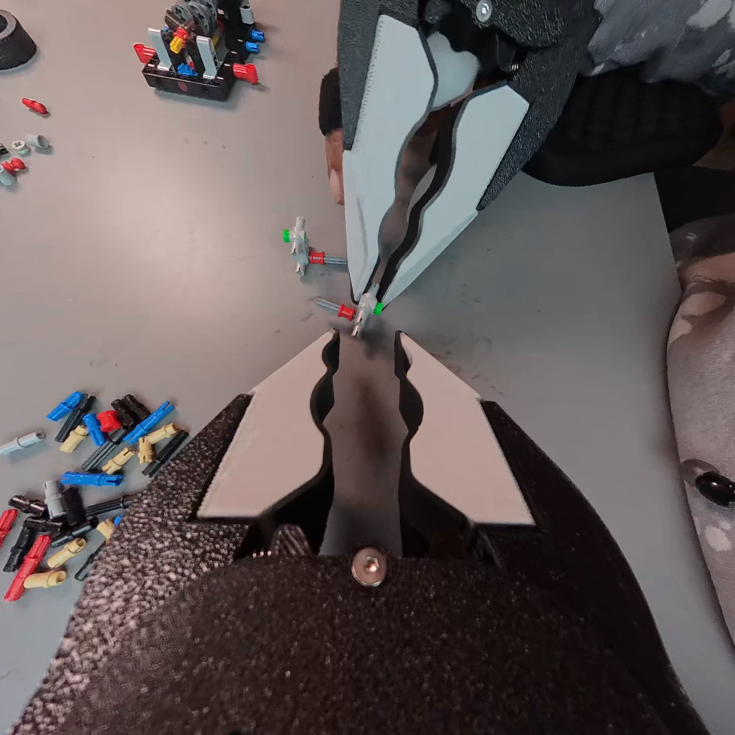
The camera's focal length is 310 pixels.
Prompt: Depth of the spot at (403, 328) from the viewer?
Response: 0.177 m.

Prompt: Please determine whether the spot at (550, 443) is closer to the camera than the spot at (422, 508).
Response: No.

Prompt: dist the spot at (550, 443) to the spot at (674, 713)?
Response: 0.133 m.

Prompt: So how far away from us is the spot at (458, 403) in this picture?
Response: 0.093 m.

